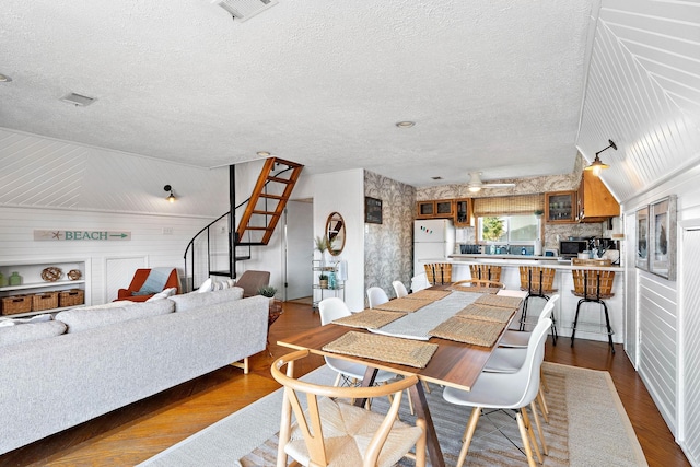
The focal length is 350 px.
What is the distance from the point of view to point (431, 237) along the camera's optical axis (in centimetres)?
730

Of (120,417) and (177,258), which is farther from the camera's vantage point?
(177,258)

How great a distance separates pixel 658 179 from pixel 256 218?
19.5 feet

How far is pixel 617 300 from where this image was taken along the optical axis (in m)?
4.19

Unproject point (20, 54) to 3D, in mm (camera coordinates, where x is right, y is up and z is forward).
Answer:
(-2071, 1126, 2217)

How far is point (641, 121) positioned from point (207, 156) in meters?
4.77

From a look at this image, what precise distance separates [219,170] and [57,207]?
7.52ft

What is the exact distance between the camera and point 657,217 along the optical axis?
8.61 feet

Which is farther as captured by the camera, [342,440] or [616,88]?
[616,88]

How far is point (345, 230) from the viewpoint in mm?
6027

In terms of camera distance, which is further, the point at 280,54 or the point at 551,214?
the point at 551,214

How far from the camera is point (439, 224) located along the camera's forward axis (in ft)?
23.7

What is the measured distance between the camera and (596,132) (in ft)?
10.6

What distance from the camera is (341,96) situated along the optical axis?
2896mm

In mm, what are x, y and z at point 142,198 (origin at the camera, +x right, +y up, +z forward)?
(-3348, 565, 5703)

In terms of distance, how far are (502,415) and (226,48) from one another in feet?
10.1

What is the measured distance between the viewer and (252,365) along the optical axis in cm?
352

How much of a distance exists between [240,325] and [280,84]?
2092 mm

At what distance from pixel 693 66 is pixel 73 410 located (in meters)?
3.58

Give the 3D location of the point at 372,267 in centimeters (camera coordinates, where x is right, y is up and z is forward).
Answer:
(39, -59, 611)

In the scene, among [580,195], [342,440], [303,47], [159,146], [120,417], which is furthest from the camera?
[580,195]

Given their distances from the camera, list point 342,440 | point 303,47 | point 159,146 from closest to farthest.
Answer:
point 342,440 < point 303,47 < point 159,146

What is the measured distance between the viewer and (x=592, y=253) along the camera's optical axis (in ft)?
15.9
